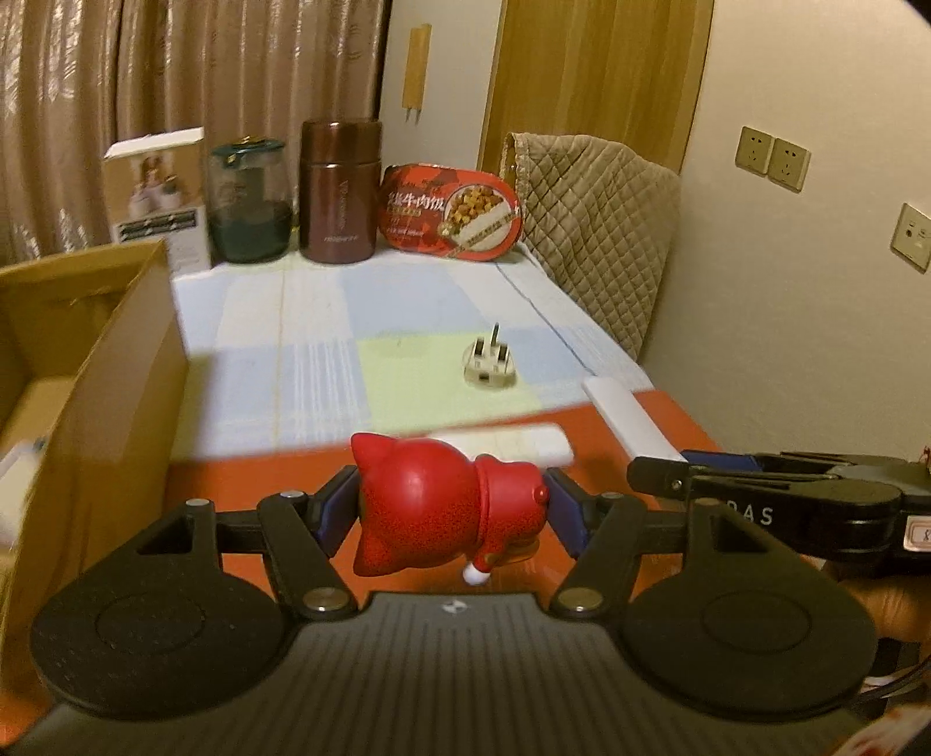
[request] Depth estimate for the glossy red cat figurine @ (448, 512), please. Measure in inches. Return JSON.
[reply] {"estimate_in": 5}
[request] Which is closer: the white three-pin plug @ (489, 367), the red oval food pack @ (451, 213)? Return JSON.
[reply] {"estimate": "white three-pin plug"}
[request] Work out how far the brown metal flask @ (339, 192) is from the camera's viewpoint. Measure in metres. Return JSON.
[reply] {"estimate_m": 0.51}
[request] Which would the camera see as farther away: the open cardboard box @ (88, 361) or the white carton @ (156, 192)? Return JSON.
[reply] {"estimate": "white carton"}
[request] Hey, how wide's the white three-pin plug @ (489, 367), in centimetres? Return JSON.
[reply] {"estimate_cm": 5}
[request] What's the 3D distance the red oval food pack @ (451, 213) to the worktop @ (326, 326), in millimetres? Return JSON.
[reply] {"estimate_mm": 267}
